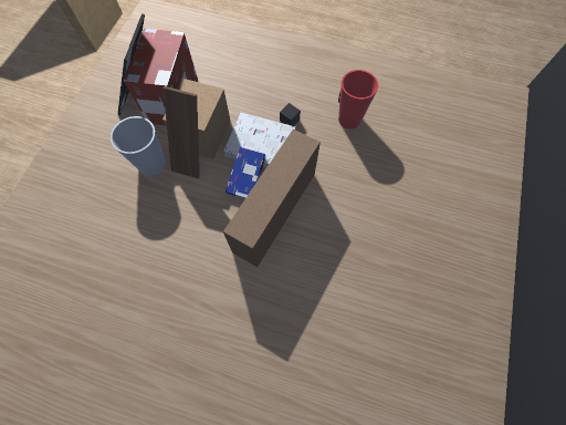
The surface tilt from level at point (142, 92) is 90 degrees.
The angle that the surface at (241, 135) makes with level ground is 0 degrees.
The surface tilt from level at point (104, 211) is 0 degrees.
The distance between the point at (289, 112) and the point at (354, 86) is 0.14 m.
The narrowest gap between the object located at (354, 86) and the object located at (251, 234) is 0.12 m.
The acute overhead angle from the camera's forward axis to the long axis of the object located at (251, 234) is 30 degrees.
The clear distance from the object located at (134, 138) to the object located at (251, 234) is 0.20 m.
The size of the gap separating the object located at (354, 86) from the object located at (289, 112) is 0.08 m.
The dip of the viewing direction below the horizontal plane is 68 degrees.
